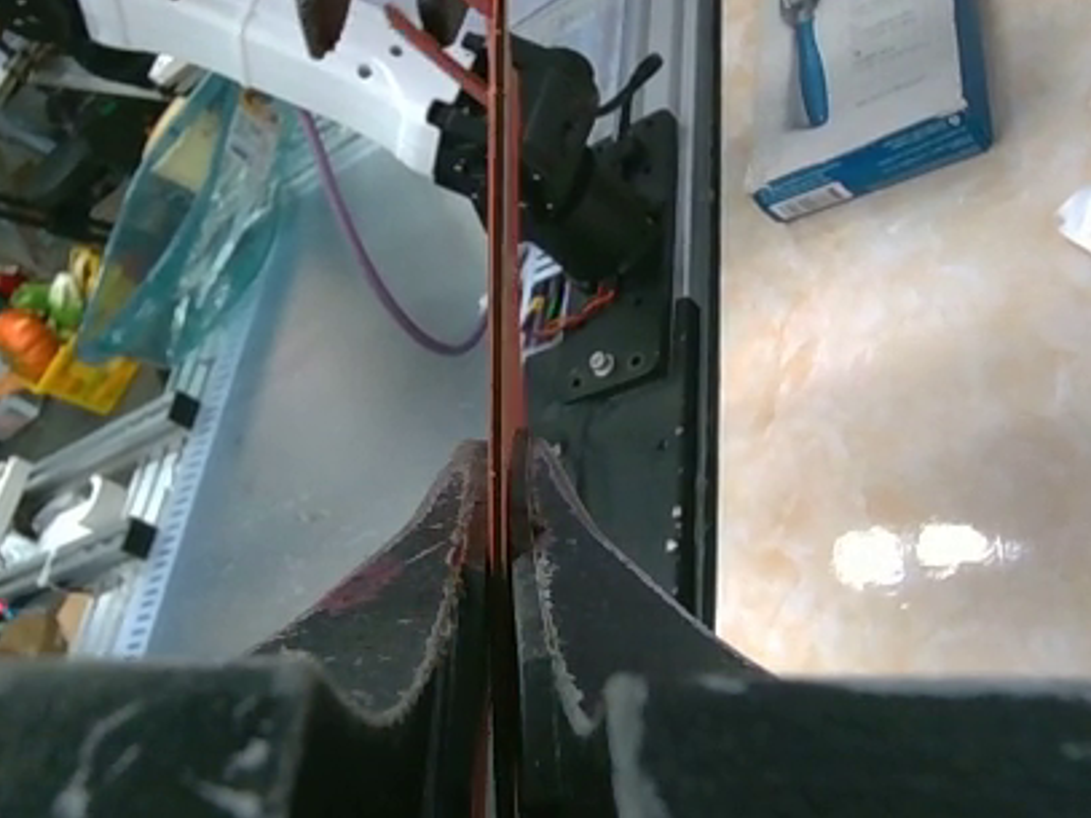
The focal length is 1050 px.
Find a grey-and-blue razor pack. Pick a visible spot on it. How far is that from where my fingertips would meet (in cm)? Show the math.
Where the fingertips would meet: at (506, 460), depth ≈ 14.9 cm
Grey-and-blue razor pack: at (869, 41), depth ≈ 52.5 cm
Ahead = object depth − fingertip depth = 52.5 − 14.9 = 37.6 cm
Right of the fingertips ≈ 17.3 cm
Down from the fingertips ≈ -15.8 cm
Straight-line distance = √(ahead² + right² + down²) = √(37.6² + 17.3² + (-15.8)²) = 44.3 cm
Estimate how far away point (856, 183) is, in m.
0.51
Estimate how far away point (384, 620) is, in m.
0.08
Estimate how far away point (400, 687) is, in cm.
6.7
